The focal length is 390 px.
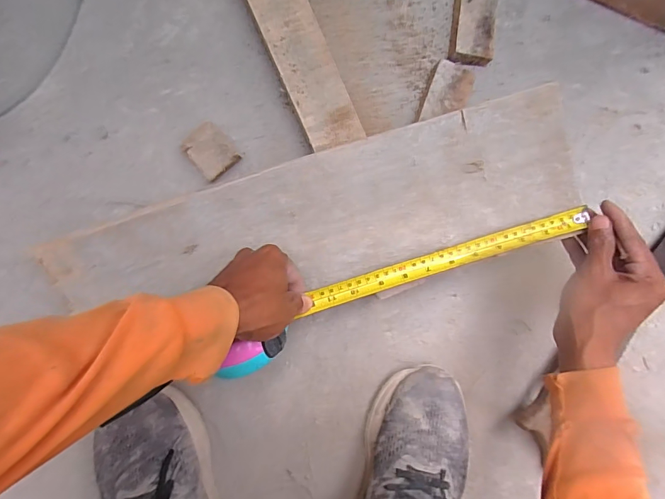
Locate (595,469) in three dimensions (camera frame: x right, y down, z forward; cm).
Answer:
(21.1, 17.7, 31.4)

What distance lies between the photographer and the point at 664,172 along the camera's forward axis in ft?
1.62

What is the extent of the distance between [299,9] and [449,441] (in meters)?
0.48

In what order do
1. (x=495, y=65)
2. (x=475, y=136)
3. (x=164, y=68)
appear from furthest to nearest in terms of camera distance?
(x=495, y=65) → (x=164, y=68) → (x=475, y=136)

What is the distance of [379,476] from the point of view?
0.41m

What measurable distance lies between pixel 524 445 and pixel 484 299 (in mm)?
187

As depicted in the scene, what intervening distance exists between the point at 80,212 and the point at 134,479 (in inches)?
11.18

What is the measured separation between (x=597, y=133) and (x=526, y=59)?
12.9 centimetres

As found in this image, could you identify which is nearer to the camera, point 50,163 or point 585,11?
point 50,163

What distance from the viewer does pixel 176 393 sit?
1.435 feet

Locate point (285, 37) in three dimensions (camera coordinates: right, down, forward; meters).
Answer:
(-0.049, -0.219, 0.404)

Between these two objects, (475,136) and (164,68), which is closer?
(475,136)

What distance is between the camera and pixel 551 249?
487 millimetres

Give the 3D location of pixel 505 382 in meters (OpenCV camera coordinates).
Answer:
(0.215, 0.166, 0.486)

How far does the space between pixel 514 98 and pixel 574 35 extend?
19.9 cm

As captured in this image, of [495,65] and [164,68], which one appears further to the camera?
[495,65]

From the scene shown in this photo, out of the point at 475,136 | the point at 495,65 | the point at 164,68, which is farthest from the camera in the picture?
the point at 495,65

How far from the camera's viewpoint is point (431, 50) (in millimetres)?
461

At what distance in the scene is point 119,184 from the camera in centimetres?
43.6

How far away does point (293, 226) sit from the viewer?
1.340 ft

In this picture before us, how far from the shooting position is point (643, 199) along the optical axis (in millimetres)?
494

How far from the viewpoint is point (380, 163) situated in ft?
1.29

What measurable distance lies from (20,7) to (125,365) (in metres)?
0.45
